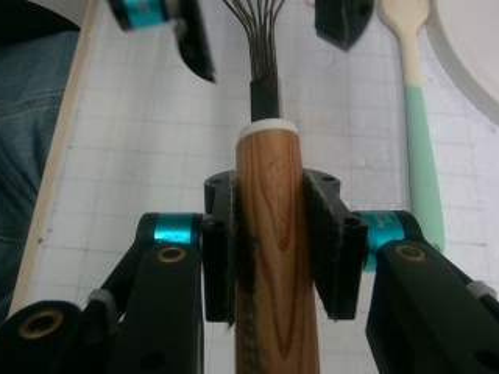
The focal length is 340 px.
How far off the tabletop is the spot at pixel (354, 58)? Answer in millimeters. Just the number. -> 0
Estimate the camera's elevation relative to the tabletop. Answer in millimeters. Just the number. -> 182
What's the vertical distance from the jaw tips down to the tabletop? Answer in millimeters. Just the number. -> 73
